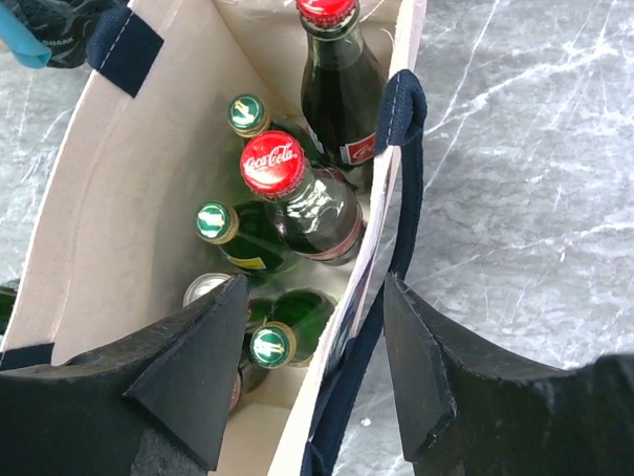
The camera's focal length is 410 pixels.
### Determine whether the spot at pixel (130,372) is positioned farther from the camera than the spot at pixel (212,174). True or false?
false

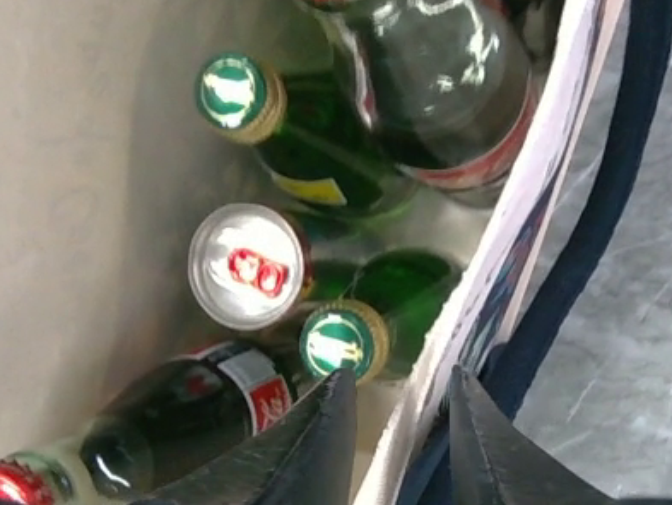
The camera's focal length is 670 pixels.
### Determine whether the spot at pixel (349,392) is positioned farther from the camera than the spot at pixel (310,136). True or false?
false

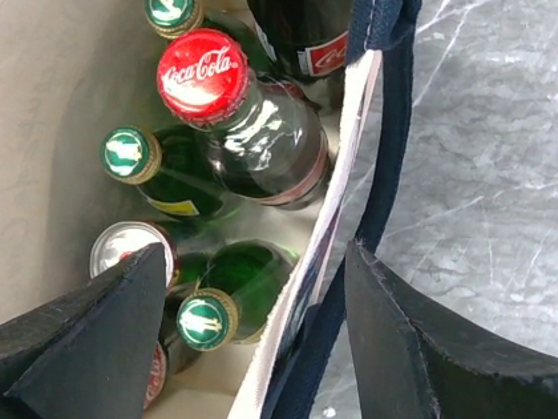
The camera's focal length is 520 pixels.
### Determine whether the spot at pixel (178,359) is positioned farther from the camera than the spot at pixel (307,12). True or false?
true

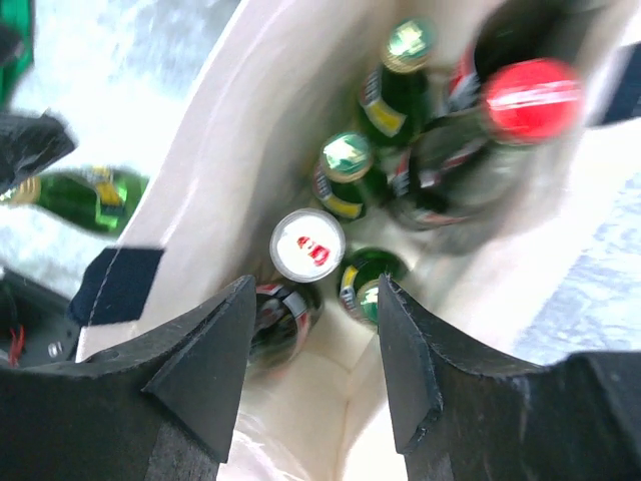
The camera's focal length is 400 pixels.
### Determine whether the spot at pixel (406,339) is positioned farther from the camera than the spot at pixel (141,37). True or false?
false

